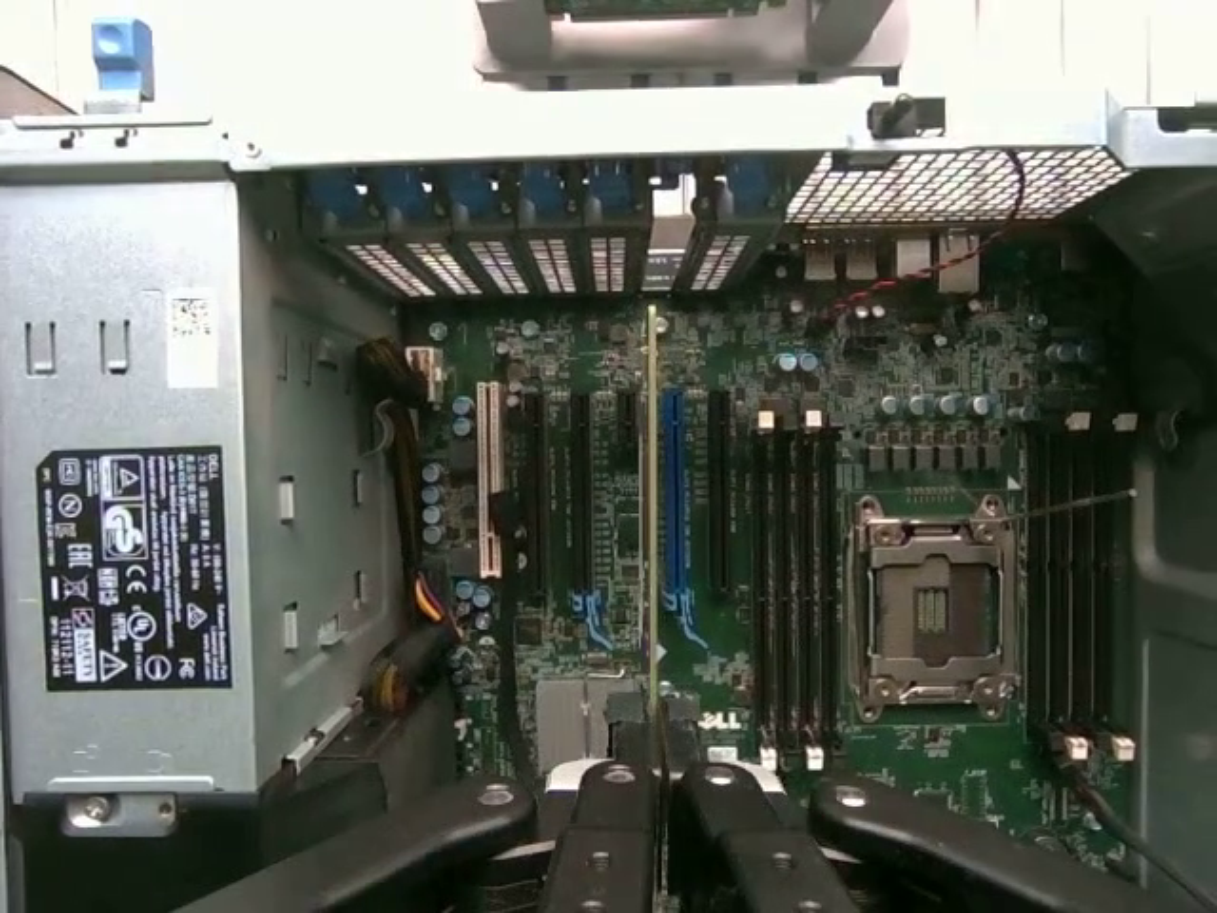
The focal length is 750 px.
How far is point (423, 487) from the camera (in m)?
0.338
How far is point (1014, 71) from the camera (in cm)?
35.2
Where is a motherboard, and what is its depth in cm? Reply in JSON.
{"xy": [885, 474], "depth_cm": 33.7}
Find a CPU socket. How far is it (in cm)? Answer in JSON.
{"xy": [932, 619], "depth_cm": 33.6}
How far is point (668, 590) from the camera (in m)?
0.330
